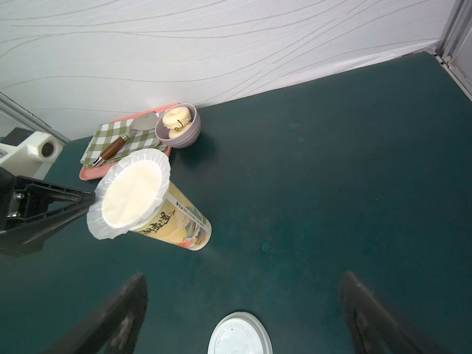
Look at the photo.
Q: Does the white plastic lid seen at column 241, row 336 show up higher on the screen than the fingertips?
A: No.
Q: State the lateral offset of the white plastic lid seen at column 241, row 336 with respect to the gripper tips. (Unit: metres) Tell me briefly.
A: Something like 0.006 meters to the right.
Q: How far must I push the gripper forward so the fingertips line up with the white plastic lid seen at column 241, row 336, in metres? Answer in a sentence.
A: That'd be 0.092 meters.
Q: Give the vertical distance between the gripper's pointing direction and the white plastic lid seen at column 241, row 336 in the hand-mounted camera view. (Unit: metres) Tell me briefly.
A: Looks like 0.226 meters down.
